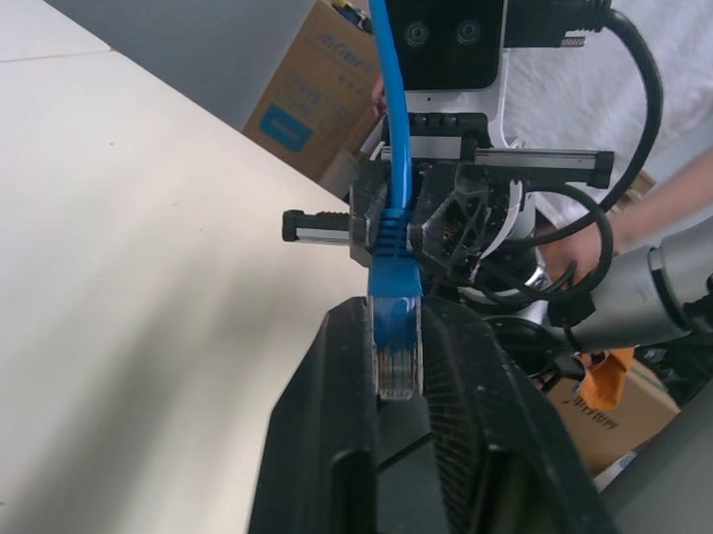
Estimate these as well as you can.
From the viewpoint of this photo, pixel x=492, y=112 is 6.3 in away.
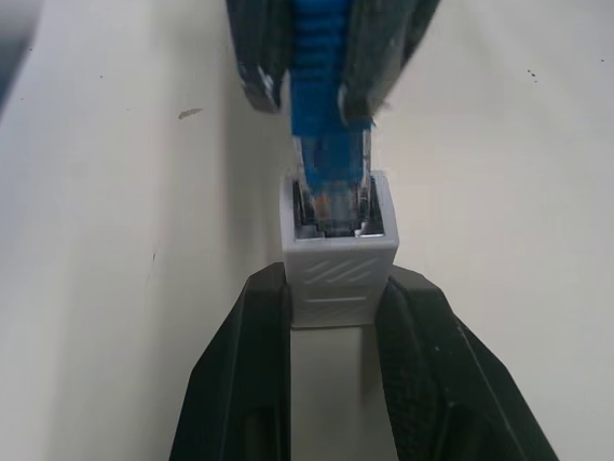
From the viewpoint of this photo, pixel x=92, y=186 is 4.6 in away.
